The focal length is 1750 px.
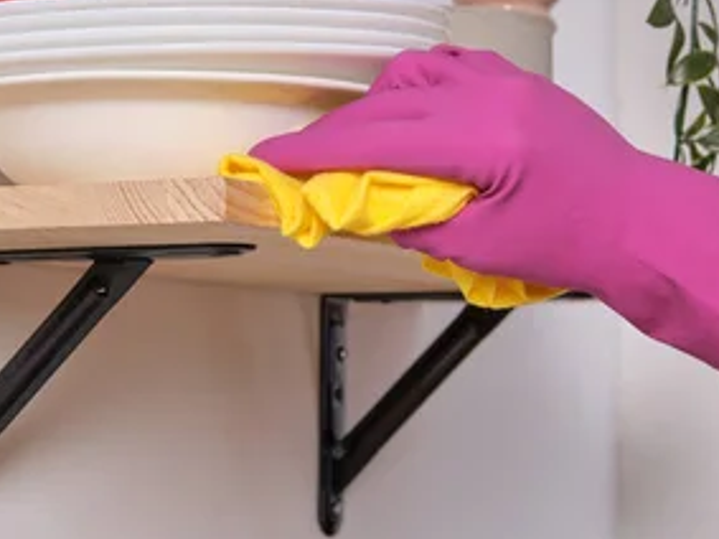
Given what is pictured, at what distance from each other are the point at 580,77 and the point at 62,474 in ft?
2.57

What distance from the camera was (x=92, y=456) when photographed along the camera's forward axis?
1033 millimetres

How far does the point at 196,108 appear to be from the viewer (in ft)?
2.54

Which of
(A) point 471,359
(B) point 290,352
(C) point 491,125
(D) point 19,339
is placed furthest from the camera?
(A) point 471,359

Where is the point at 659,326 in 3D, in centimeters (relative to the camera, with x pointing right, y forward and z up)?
(13, 75, -2)

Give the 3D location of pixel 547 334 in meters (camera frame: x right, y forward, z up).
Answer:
(0.17, 1.57, -0.06)

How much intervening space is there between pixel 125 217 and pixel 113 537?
0.39 meters

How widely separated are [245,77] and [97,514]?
38 cm

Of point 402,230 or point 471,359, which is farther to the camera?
point 471,359

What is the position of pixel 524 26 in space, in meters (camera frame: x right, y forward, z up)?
(0.09, 0.91, 0.13)

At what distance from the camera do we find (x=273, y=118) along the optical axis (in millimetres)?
786

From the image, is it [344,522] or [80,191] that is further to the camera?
[344,522]

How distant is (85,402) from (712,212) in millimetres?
443

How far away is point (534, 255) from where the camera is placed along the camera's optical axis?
0.71 meters

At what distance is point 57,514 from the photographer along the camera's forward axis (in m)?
1.00

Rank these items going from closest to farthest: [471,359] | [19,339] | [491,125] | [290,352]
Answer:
[491,125]
[19,339]
[290,352]
[471,359]

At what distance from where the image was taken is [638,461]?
1.70 metres

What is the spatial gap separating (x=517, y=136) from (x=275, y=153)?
3.9 inches

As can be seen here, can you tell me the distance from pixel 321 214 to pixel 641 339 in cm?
105

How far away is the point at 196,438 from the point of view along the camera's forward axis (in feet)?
3.69

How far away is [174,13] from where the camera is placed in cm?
74

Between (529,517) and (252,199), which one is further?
(529,517)

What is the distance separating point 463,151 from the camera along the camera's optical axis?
684 mm
